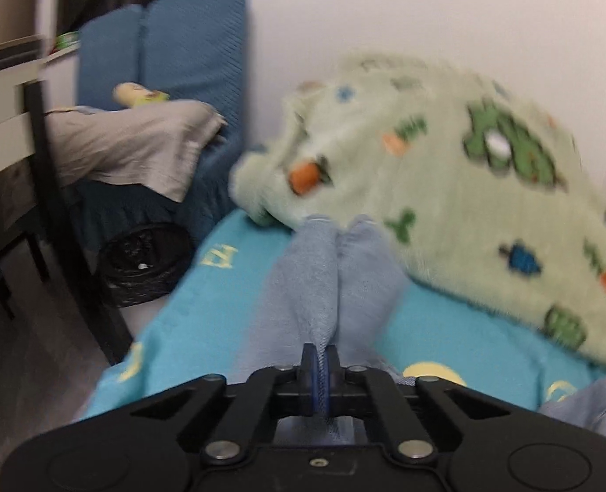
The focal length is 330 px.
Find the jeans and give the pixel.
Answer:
(334,283)

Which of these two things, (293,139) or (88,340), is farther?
(88,340)

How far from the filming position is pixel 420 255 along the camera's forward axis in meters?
0.355

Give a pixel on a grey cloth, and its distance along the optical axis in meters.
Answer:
(136, 142), 0.567 meters

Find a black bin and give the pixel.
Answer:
(145,265)

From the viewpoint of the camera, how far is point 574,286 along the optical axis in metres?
0.300

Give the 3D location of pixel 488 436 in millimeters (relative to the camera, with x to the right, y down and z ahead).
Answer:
(43, 44, 58)

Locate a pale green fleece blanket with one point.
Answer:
(466,186)

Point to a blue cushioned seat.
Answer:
(180, 55)

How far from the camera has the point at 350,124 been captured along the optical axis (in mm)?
445

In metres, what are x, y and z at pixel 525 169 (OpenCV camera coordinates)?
(0.310, -0.117, 0.376)

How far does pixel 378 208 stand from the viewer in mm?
386

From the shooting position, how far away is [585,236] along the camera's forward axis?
0.331 meters

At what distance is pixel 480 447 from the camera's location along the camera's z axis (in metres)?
0.055

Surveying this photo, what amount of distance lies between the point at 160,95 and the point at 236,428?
96.3 cm

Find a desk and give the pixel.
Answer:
[0,103]

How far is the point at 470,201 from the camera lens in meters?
0.363

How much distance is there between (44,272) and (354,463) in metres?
1.276

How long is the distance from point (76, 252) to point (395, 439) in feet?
2.025

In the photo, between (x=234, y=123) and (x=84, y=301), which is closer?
(x=84, y=301)

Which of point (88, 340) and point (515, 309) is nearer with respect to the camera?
point (515, 309)

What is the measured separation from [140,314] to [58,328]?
0.431m

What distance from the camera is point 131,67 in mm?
799
